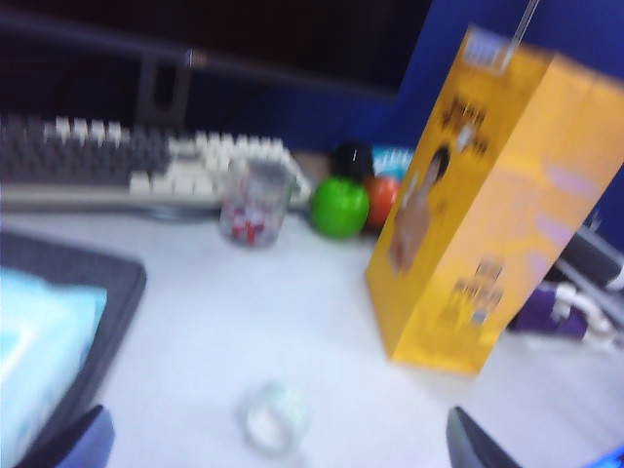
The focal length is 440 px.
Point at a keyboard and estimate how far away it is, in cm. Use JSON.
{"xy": [63, 165], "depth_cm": 47.9}
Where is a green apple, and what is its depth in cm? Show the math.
Pixel: (338, 200)
Edges: (340, 177), (340, 237)
Size in pixels = 237 - 177 = 60 px
Physical size: about 8.3 cm
Depth = focal length * physical size / size in pixels = 440 * 8.3 / 60 = 60.9 cm
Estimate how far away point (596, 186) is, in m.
0.342
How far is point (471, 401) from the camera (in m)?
0.409
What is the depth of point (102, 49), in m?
0.444
